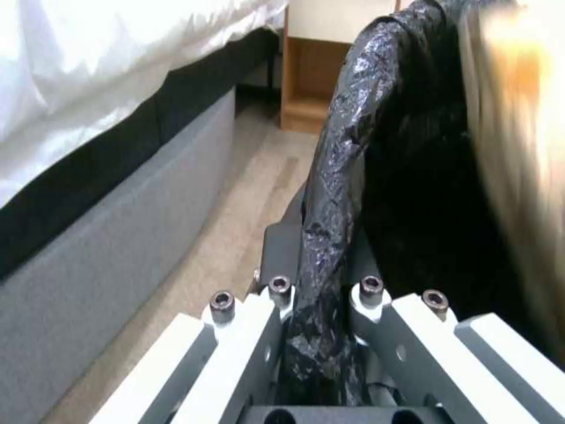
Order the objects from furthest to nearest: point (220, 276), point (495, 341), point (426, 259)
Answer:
1. point (220, 276)
2. point (426, 259)
3. point (495, 341)

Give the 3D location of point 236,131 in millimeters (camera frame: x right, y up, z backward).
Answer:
(-192, 254, -1169)

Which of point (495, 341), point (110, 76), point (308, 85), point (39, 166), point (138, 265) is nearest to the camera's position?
point (495, 341)

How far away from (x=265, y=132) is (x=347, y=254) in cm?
110.2

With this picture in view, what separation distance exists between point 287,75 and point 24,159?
0.99 metres

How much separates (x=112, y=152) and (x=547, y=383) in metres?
0.48

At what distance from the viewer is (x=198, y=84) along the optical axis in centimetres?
64.5

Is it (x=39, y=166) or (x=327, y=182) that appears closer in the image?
(x=327, y=182)

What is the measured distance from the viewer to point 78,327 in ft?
1.34

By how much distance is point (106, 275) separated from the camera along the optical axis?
0.44m

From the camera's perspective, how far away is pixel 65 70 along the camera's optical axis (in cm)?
27.6

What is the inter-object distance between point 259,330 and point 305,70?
141.9cm

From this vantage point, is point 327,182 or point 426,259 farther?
point 426,259

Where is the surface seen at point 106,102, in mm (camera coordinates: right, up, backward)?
(-216, 102, -347)

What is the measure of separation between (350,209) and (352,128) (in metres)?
0.02

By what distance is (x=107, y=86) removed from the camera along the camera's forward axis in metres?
0.34

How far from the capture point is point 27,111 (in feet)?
0.82

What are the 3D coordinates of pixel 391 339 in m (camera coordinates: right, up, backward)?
(0.032, -0.028, -0.086)

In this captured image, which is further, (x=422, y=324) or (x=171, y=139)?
(x=171, y=139)

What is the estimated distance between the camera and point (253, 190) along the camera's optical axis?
853 mm

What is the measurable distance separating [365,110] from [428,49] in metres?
0.05

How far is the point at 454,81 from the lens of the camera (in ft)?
0.51

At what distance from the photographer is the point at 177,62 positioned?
1.632 ft
